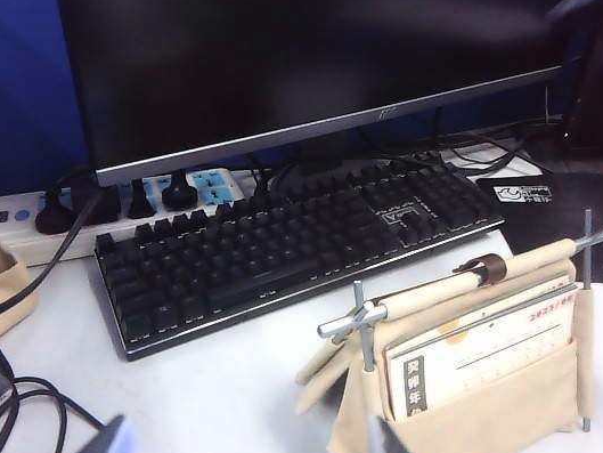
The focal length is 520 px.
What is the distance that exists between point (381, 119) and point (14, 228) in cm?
39.5

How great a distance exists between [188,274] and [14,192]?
0.254 metres

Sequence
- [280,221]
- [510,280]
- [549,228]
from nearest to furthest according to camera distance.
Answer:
1. [510,280]
2. [280,221]
3. [549,228]

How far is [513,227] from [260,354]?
0.362 metres

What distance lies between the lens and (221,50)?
41.5 cm

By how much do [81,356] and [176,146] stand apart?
195mm

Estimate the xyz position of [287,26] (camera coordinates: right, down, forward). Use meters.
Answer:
(-0.012, -0.170, 0.437)

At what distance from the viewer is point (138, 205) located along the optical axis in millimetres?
554

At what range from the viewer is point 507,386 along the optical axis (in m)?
0.365

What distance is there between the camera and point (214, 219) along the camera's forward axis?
1.787ft

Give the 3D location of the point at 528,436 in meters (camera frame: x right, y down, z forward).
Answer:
(0.168, 0.155, 0.389)

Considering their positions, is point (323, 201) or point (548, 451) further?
point (323, 201)

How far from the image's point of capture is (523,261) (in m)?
0.336

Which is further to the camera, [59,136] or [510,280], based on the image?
[59,136]

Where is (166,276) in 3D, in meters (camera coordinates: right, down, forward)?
(-0.124, 0.046, 0.478)

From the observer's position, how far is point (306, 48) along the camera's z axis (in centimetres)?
46.0

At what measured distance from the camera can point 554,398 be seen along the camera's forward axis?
0.392 meters

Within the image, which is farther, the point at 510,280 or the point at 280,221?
the point at 280,221

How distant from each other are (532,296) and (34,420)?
1.225 ft

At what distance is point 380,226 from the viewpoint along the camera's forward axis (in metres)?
0.552

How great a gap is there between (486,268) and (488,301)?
0.034m

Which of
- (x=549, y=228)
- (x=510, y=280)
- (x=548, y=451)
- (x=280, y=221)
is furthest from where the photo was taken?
(x=549, y=228)

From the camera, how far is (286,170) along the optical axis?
64.1 cm
